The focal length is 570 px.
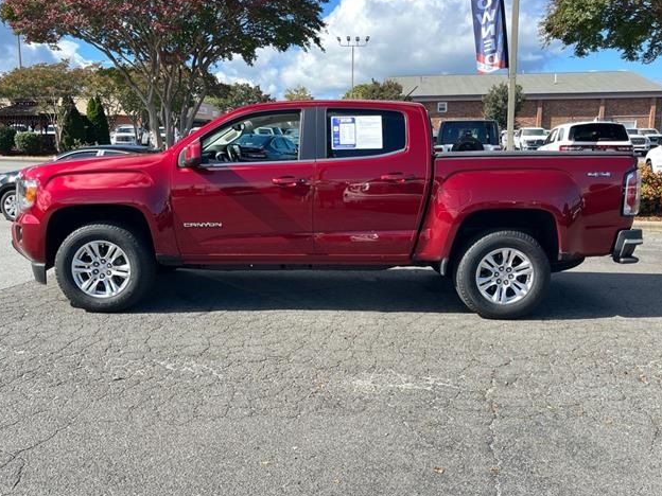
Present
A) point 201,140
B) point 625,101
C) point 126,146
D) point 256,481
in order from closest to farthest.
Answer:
1. point 256,481
2. point 201,140
3. point 126,146
4. point 625,101

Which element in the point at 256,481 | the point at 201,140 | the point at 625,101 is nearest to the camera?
the point at 256,481

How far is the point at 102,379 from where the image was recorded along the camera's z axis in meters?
4.00

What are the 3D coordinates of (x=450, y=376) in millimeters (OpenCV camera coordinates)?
(843, 911, 4052)

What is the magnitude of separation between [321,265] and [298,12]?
49.7 ft

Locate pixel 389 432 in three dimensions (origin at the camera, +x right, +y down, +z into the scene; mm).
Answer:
(340, 1068, 3308)

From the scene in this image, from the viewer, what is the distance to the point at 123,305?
5.37 m

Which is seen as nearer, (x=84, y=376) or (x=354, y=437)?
(x=354, y=437)

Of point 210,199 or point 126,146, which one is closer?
point 210,199

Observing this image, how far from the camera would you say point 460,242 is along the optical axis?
17.5 ft

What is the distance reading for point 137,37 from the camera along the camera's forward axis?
1878cm

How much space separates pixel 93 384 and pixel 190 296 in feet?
7.12

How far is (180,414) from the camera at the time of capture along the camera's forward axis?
351 centimetres

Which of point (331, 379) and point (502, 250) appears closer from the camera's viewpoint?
point (331, 379)

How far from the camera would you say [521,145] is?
3428 centimetres

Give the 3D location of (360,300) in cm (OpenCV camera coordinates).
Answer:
(30, 54, 593)

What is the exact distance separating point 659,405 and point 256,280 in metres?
4.37

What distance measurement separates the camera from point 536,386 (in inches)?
154

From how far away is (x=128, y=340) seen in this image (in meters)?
4.73

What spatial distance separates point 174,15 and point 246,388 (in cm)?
1496

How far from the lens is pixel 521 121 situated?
5057 centimetres

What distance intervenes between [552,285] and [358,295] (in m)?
2.26

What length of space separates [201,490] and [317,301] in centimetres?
322
